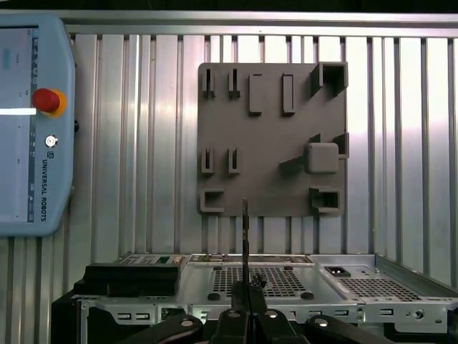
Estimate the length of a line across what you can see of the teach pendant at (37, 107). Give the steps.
Physical span ≈ 28.8 cm
Edge pixels: (37, 15), (37, 236)
Apparent span = 236 − 15 = 221 px
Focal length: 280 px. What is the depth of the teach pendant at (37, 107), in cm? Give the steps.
Depth = focal length × physical span ÷ apparent span = 280 × 28.8 ÷ 221 = 36.5 cm
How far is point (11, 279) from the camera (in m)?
0.40
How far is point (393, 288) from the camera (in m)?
0.30
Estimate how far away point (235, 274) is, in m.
0.31
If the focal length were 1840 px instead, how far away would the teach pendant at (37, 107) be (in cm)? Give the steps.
Depth = focal length × physical span ÷ apparent span = 1840 × 28.8 ÷ 221 = 239.8 cm
